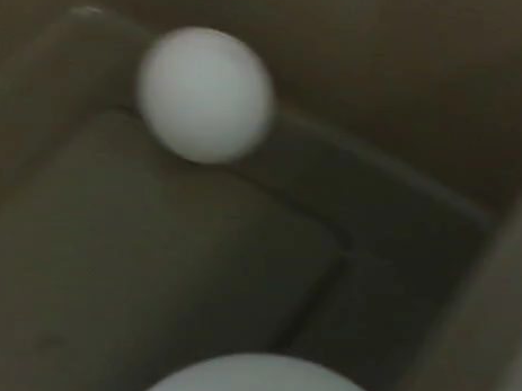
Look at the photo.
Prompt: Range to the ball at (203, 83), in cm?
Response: 30.5 cm

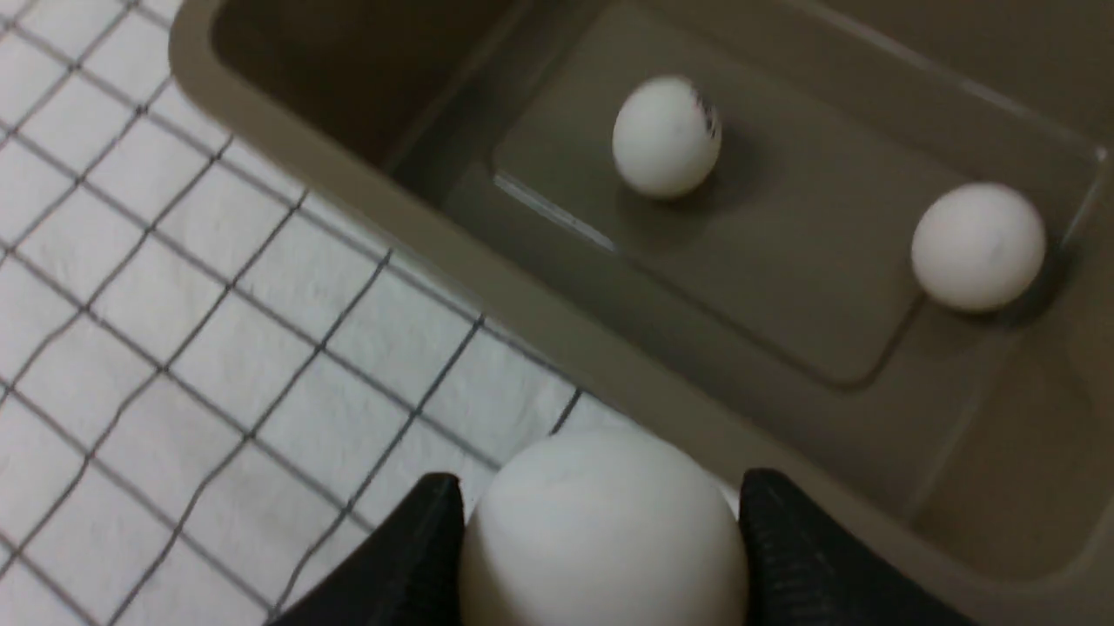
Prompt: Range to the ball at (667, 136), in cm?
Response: 27.7 cm

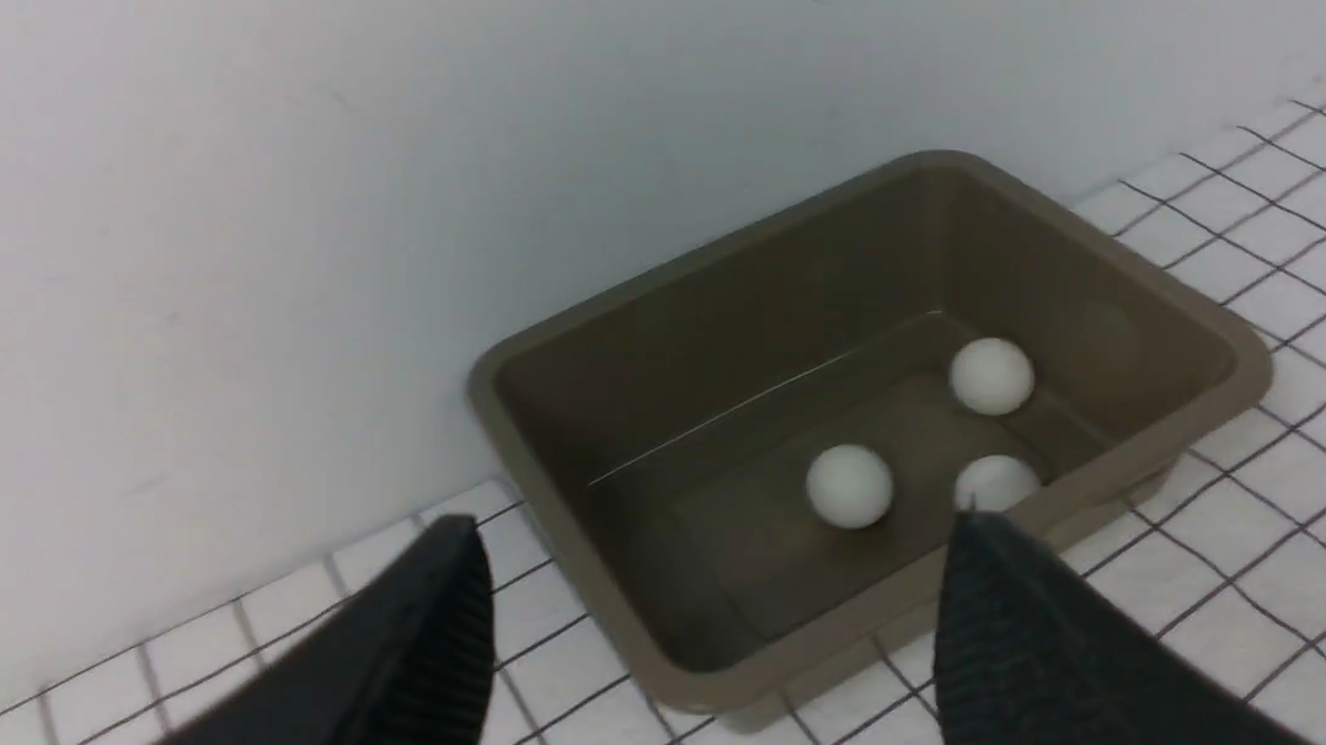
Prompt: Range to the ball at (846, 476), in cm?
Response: 51.5 cm

